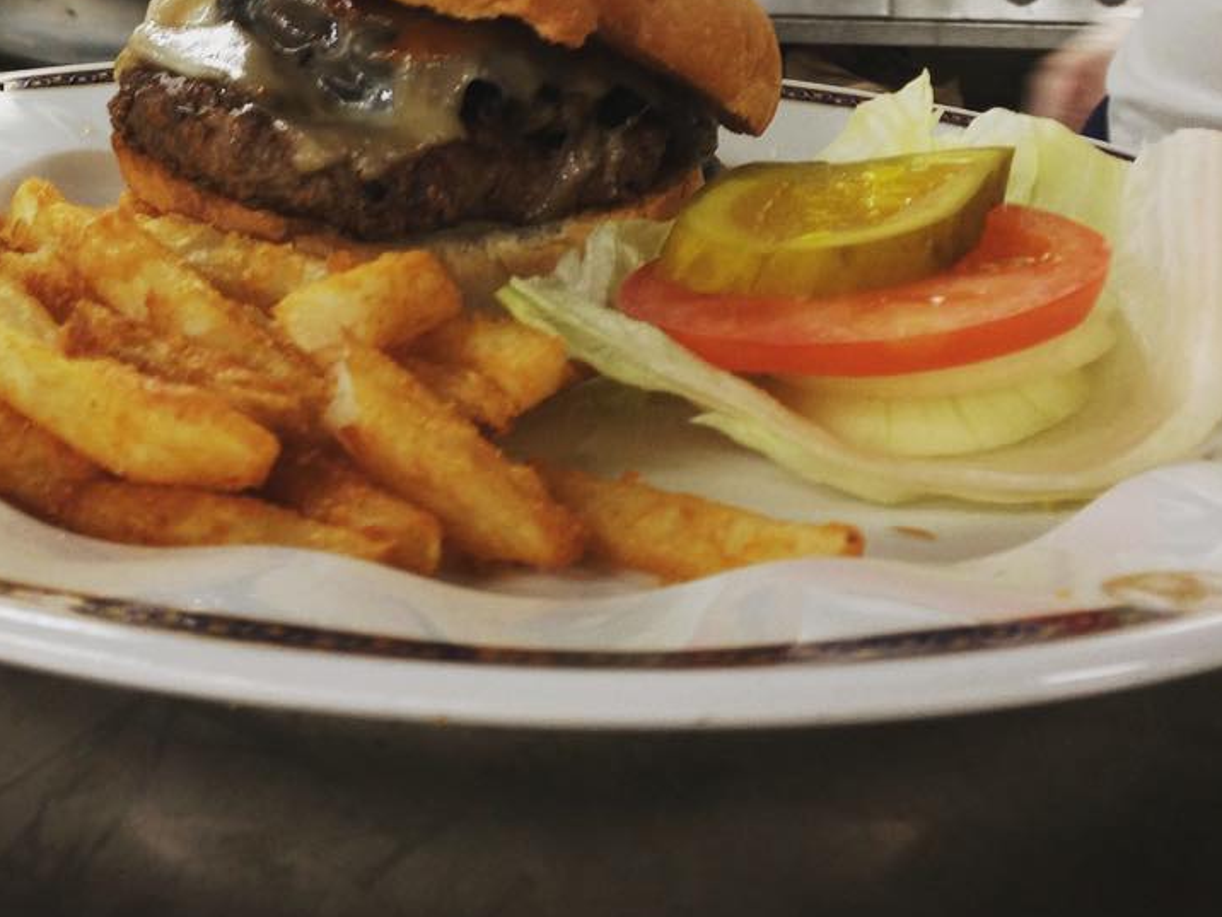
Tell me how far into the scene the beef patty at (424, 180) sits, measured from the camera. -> The camera is 0.523 metres from the beef patty at (424, 180).
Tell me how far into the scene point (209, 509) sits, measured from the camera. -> The camera is 0.402 metres from point (209, 509).
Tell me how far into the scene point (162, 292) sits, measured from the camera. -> The camera is 0.453 metres from point (162, 292).
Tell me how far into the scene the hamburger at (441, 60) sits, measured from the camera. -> The camera is 0.518 metres from the hamburger at (441, 60).
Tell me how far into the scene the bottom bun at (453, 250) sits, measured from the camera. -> The camera is 0.528 metres from the bottom bun at (453, 250).
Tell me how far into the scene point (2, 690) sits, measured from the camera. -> The camera is 0.386 metres from point (2, 690).
